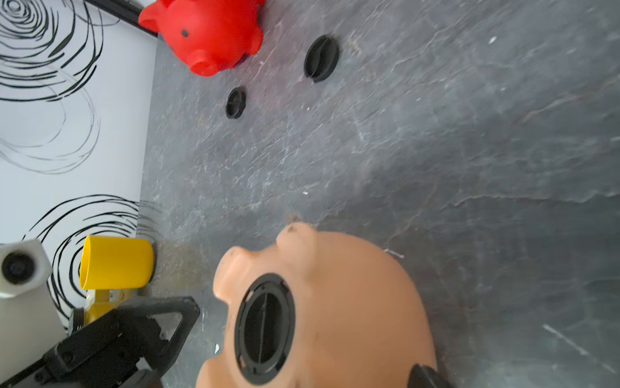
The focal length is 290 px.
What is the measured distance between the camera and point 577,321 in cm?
12.9

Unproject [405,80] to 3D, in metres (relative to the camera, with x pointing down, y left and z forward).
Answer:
(-0.069, -0.062, 0.205)

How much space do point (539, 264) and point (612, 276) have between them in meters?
0.022

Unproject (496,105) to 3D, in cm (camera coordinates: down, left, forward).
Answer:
(-4.3, -9.7, 16.6)

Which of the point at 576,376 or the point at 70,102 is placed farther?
the point at 70,102

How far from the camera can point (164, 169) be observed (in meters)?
0.506

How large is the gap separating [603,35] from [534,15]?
0.031 meters

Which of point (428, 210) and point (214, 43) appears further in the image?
point (214, 43)

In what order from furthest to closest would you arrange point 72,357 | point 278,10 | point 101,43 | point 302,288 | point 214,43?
1. point 101,43
2. point 278,10
3. point 214,43
4. point 72,357
5. point 302,288

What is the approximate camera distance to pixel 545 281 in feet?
0.455

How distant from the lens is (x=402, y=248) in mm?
186

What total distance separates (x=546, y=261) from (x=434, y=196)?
0.058 metres

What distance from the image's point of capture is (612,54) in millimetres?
140

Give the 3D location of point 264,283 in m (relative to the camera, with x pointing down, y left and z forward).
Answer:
(0.038, 0.021, 0.126)

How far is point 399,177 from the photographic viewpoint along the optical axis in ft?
0.642

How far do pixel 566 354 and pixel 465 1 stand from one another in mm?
180

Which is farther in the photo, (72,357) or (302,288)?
(72,357)

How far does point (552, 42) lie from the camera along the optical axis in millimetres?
155

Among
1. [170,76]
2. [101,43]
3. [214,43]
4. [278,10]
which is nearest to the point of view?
[214,43]

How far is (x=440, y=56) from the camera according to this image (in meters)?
0.192

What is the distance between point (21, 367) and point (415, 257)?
26.3 centimetres

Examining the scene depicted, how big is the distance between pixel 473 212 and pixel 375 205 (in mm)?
59

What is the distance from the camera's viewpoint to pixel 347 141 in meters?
0.230
